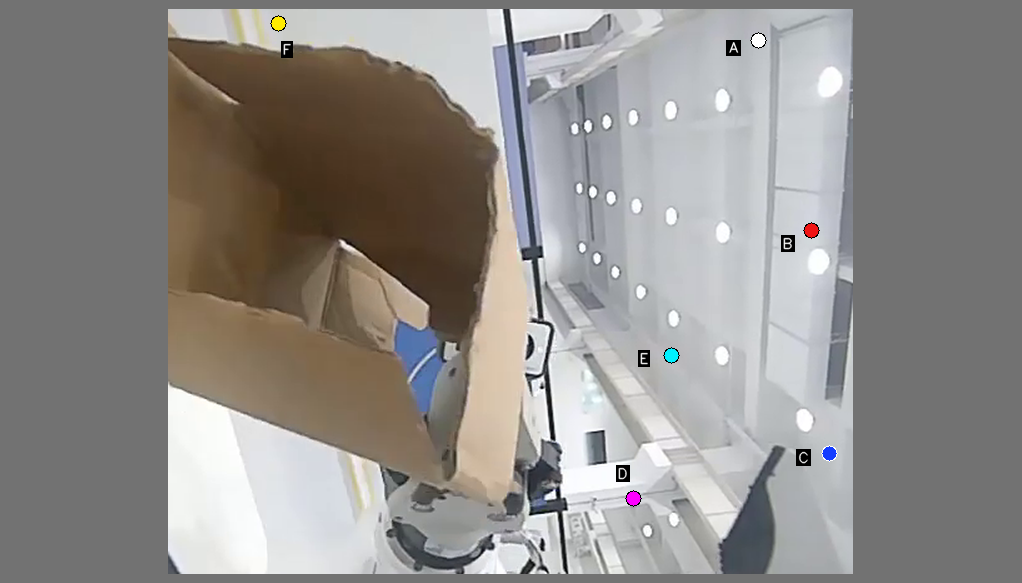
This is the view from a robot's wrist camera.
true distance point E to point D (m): 2.0
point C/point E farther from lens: point E
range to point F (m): 2.9
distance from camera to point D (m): 6.8
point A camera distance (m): 6.4
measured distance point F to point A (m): 5.0
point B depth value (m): 5.8
